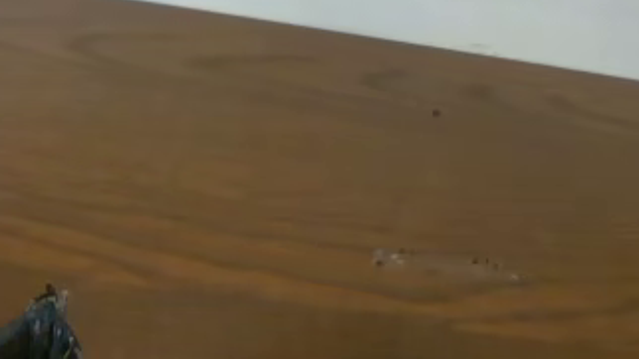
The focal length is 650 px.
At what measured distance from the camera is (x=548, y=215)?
0.404 metres

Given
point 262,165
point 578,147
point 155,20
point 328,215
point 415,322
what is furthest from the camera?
point 155,20

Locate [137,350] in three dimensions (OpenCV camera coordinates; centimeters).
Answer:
(-7.8, 7.4, 29.5)

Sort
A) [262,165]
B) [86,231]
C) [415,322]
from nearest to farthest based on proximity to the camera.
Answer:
[415,322], [86,231], [262,165]

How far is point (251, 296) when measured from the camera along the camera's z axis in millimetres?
325

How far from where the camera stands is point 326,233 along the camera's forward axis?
14.51 inches

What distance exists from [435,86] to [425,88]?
11 millimetres

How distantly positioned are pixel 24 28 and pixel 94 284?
29.7cm

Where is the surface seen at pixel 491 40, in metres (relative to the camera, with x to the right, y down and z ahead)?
(0.161, -0.130, 0.581)

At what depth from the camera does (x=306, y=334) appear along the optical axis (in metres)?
0.310

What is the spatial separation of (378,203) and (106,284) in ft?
0.523

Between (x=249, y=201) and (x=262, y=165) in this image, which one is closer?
(x=249, y=201)

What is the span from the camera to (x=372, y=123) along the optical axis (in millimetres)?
468

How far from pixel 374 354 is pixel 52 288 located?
15.4cm

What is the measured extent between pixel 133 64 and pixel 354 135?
181 millimetres

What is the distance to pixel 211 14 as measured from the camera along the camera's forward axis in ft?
1.946

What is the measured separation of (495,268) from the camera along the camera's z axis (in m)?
0.359

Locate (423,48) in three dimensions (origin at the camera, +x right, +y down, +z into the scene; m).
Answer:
(0.098, -0.122, 0.588)

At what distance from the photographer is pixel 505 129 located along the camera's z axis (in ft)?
1.591

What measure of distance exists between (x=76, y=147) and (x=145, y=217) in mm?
80

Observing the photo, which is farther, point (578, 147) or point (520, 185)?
point (578, 147)

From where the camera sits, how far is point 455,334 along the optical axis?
0.318 meters

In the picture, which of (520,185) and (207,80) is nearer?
(520,185)
